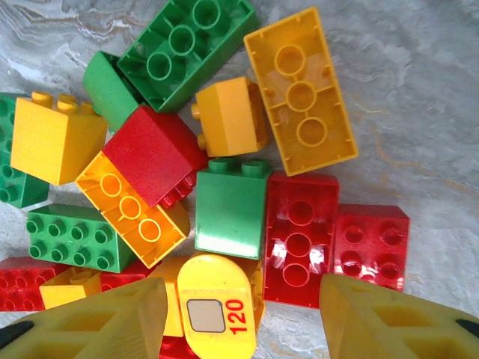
If the red lego near 153,149 started tipping sideways toward the yellow brick near 58,137, which side of the red lego near 153,149, right or left as the camera sees it, would need a brace?
Answer:
left
Which half of the picture (right or left) would you mask so that the yellow brick near 58,137 stays visible?
Answer:
right
To retreat from the red lego near 153,149, should a gripper at the image's centre head right or left in the picture?
Answer:
right
